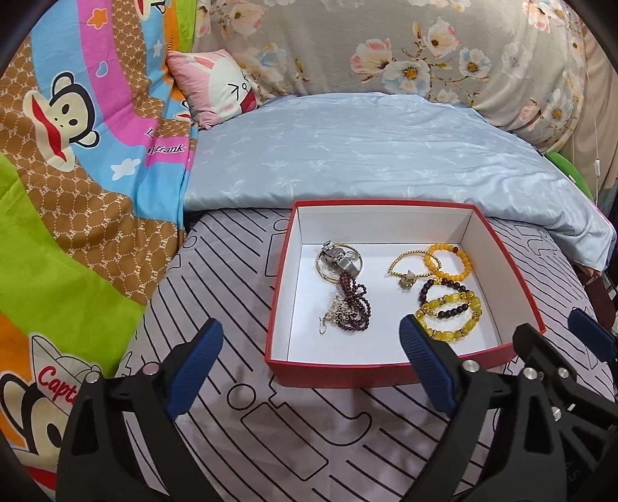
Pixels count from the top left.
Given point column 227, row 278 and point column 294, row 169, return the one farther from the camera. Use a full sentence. Between point column 294, row 169 and point column 227, row 278, the one that lies farther from the camera is point column 294, row 169.
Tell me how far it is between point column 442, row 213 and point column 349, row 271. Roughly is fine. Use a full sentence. The straight-line distance between point column 442, row 213 and point column 349, row 271 is 138 mm.
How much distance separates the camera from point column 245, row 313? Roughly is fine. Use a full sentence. In this image, the depth of point column 245, row 313 is roughly 234 mm.
